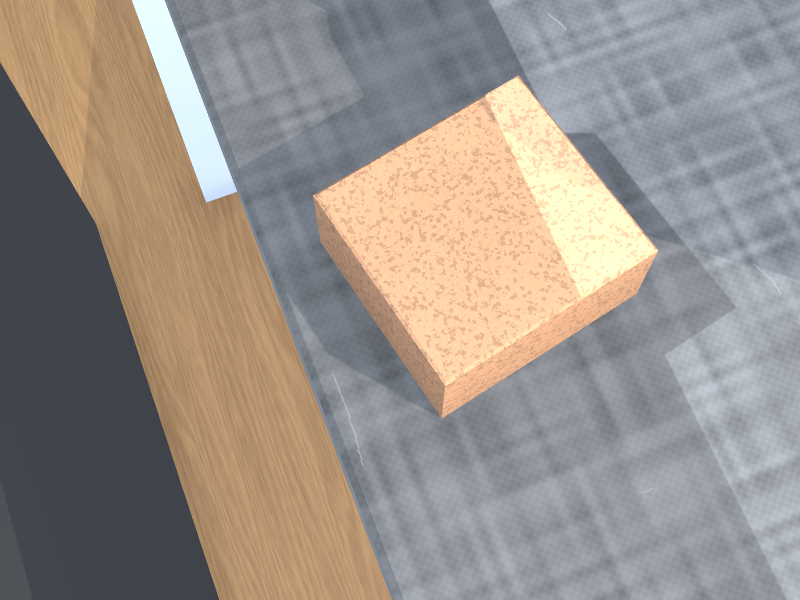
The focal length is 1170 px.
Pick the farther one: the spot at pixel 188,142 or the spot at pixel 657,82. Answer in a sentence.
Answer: My answer is the spot at pixel 188,142.
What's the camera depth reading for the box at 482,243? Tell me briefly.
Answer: 29.1 cm.
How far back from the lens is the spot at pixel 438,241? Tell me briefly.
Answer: Approximately 29.2 cm.
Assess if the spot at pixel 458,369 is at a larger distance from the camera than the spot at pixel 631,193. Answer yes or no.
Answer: no
